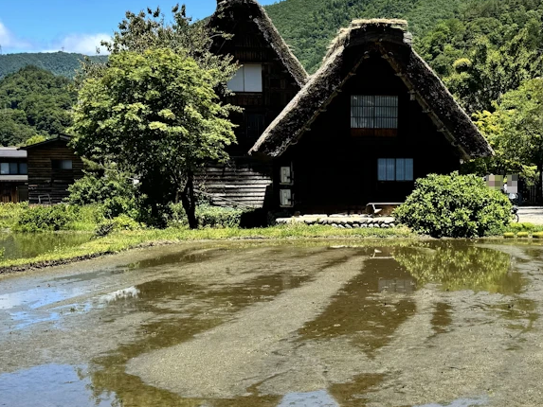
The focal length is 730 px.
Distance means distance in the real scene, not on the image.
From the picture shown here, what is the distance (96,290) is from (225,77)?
1842cm

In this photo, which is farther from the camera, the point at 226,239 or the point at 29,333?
the point at 226,239

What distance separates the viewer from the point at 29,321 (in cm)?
983

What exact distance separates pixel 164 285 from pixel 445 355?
6495 millimetres

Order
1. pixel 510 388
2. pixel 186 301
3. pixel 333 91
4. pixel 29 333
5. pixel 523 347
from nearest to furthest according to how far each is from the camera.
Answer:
pixel 510 388 → pixel 523 347 → pixel 29 333 → pixel 186 301 → pixel 333 91

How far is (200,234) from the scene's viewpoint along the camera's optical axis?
2150 cm

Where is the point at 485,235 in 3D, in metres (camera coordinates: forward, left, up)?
(20.25, -6.16, -0.90)

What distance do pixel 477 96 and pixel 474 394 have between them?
155 feet

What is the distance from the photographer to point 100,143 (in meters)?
23.5

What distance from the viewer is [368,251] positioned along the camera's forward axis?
55.9ft

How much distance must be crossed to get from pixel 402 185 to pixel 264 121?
9045mm

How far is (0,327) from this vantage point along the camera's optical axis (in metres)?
9.53

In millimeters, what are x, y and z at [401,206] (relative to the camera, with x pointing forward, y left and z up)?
(22047, -3995, -92)

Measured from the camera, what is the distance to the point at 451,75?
5138cm

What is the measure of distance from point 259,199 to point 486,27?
40507 millimetres

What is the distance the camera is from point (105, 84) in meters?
24.0

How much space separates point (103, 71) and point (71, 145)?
191 inches

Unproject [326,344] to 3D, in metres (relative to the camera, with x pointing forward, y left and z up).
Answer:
(7.67, -0.59, -1.50)

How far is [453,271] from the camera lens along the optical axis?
13108 mm

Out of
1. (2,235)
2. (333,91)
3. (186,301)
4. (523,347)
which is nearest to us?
(523,347)

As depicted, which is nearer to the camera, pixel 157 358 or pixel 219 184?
pixel 157 358

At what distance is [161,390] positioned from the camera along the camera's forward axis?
634 centimetres

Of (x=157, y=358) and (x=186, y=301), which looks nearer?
(x=157, y=358)
